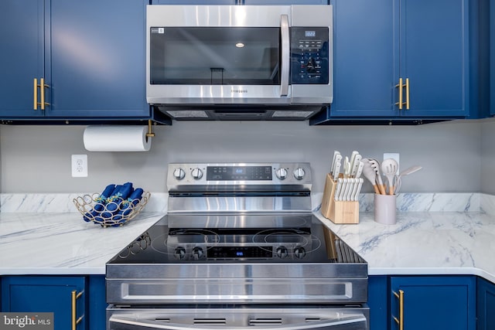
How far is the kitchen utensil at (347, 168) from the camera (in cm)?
141.0
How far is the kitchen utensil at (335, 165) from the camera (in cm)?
149.0
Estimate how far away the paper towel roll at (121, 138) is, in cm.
149.7
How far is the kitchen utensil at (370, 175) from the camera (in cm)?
146.5
